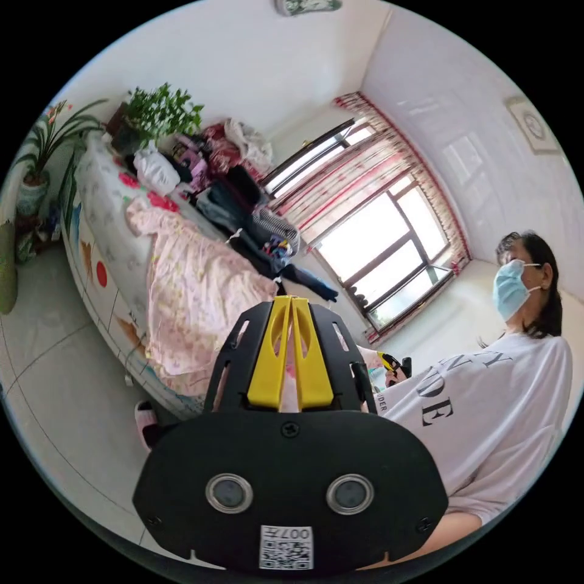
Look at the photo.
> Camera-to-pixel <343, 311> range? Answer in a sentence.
I'd say 2.24 meters.
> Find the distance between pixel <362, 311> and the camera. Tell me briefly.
Estimated at 2.38 meters.
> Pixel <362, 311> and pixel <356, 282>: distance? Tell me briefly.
0.43 meters
